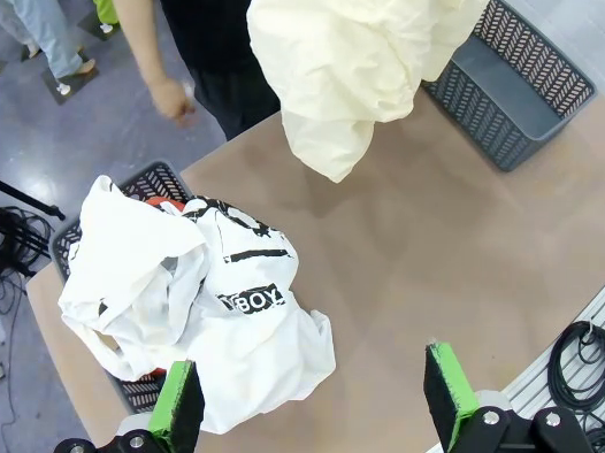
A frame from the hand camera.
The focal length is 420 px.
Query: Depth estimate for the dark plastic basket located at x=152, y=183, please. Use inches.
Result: That's 22.8 inches.
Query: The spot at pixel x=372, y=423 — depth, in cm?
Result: Roughly 54.1 centimeters.
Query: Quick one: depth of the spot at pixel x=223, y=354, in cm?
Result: About 43.6 centimeters.
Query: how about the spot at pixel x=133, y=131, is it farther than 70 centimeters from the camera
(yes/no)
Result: yes
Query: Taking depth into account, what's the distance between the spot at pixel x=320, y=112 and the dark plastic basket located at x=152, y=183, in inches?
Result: About 11.7 inches.
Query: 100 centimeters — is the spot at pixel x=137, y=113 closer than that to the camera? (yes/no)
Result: no
